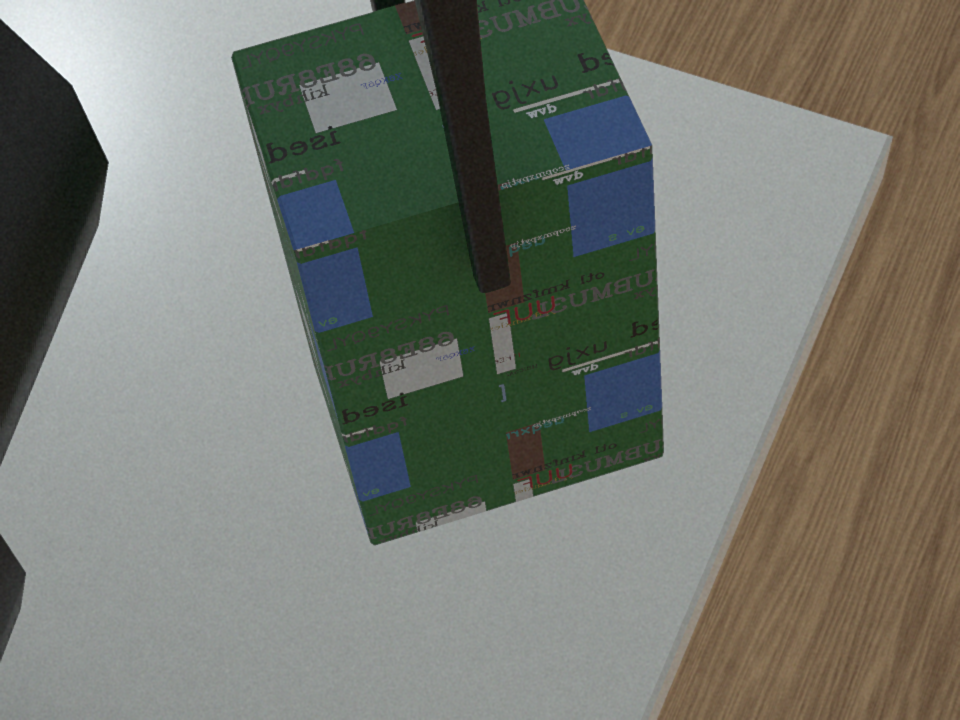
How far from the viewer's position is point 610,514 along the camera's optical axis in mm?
778

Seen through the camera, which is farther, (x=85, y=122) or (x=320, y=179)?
(x=320, y=179)

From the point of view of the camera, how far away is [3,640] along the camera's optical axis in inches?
22.83

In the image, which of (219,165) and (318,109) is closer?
(318,109)

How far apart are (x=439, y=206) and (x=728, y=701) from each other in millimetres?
1322

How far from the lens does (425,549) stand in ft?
2.52

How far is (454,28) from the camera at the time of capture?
402 millimetres

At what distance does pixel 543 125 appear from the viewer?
18.03 inches

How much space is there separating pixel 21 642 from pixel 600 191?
365 mm

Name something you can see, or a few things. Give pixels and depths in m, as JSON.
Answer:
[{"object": "box", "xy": [404, 285], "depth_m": 0.464}]

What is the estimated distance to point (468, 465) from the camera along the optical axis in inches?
20.77

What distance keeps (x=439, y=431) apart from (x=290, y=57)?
0.10 m

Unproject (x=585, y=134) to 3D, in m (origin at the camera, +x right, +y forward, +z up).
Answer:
(0.023, 0.455, 0.048)

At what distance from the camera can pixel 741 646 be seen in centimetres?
174.6

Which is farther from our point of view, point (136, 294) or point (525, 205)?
point (136, 294)

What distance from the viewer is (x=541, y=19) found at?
1.562 feet

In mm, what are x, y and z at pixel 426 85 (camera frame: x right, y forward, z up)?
(-12, 468, 60)

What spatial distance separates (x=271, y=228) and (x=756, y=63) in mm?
1361
